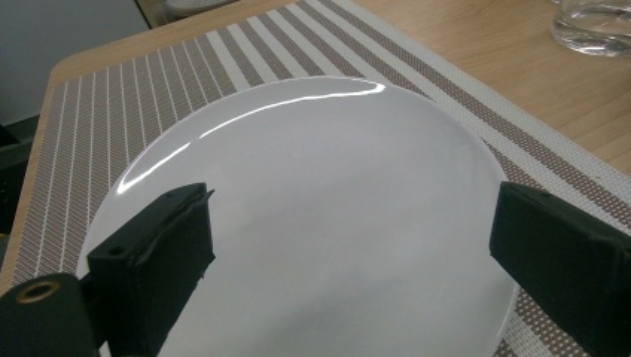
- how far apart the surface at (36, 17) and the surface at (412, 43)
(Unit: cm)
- 137.7 cm.
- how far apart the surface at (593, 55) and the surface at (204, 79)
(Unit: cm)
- 29.2 cm.
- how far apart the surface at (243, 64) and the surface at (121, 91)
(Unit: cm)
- 11.0 cm.
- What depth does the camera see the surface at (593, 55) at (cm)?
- 22.3 cm.
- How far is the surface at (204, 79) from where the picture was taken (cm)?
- 27.3 cm.
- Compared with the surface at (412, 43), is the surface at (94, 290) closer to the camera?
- Yes.
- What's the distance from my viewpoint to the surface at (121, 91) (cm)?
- 28.1 cm.
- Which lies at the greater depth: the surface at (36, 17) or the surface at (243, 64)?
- The surface at (36, 17).
